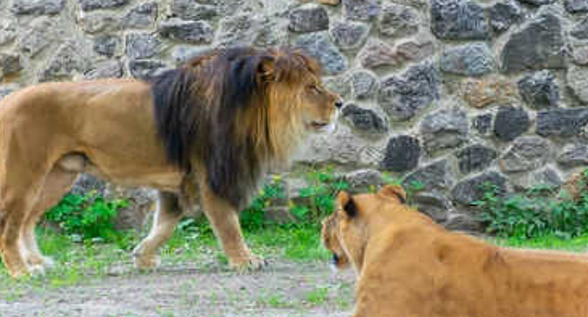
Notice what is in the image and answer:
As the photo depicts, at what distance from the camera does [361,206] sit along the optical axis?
949 centimetres

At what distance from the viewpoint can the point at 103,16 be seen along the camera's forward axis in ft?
62.4

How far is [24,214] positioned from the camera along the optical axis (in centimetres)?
1556

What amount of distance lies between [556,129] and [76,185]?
141 inches

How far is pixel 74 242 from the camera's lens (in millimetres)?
18408

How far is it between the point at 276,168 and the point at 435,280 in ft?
24.2

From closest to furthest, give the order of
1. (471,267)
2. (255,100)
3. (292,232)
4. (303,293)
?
(471,267) → (303,293) → (255,100) → (292,232)

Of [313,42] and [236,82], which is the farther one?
[313,42]

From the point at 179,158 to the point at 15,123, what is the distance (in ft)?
3.30

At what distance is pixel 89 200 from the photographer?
18827 mm

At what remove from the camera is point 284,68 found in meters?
15.4

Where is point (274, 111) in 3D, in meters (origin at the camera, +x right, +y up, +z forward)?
(-0.12, 0.28, 15.52)

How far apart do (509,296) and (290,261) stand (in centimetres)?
765

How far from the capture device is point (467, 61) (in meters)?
19.1

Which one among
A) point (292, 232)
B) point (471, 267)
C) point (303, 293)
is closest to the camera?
point (471, 267)

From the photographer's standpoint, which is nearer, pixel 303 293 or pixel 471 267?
pixel 471 267

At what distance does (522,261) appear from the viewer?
8.68 meters

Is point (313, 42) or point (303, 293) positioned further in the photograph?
point (313, 42)

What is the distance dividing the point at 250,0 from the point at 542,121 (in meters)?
2.35

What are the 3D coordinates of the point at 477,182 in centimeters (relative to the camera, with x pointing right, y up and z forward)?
(136, -18, 1913)

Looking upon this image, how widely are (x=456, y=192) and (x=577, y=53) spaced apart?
137 cm

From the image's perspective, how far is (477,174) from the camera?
19144mm

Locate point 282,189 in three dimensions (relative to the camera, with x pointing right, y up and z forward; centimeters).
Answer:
(-8, -22, 1895)
